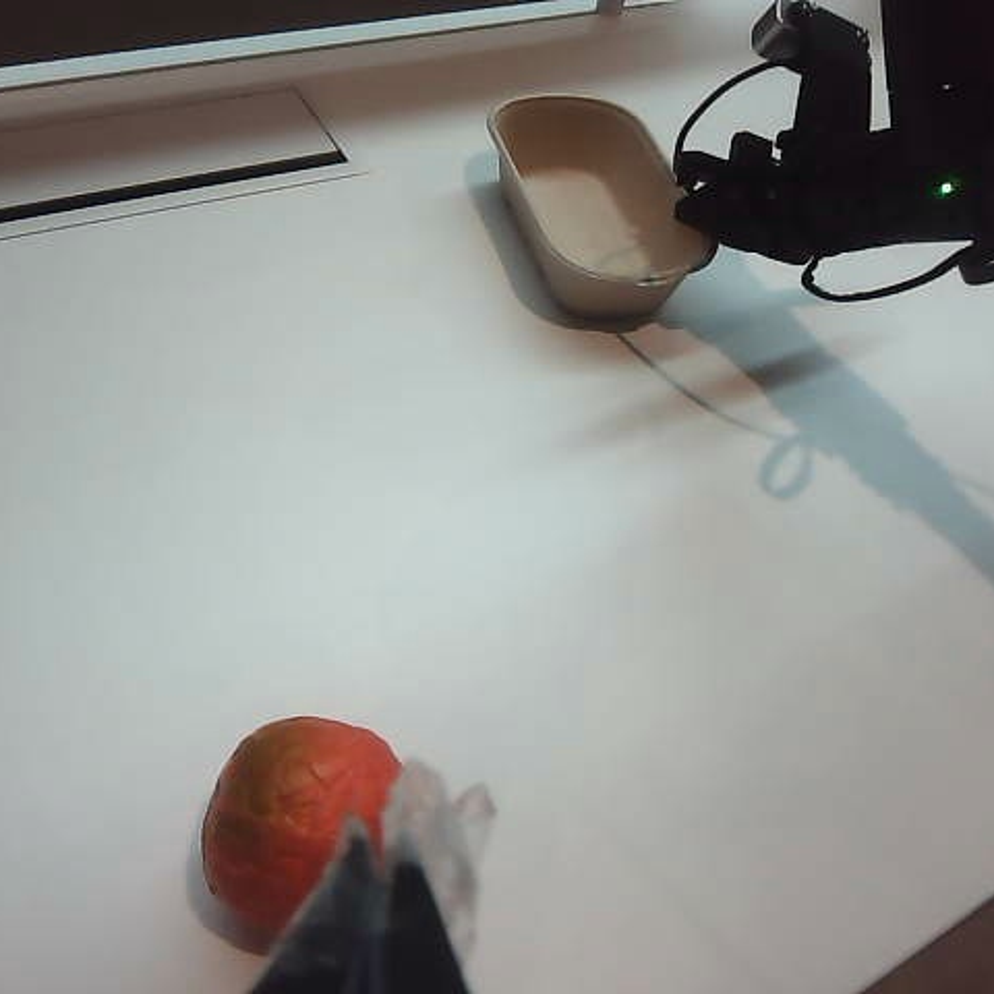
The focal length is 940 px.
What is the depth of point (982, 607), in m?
0.50
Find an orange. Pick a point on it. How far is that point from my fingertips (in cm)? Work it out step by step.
Where the fingertips would meet: pixel (377, 876), depth ≈ 9.5 cm
Orange: pixel (301, 775), depth ≈ 31.8 cm
Forward = object depth − fingertip depth = 31.8 − 9.5 = 22.3 cm
Right of the fingertips ≈ -4.7 cm
Down from the fingertips ≈ 5.5 cm
Distance = √(forward² + right² + down²) = √(22.3² + (-4.7)² + 5.5²) = 23.4 cm
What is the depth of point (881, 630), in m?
0.48
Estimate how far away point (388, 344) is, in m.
0.55
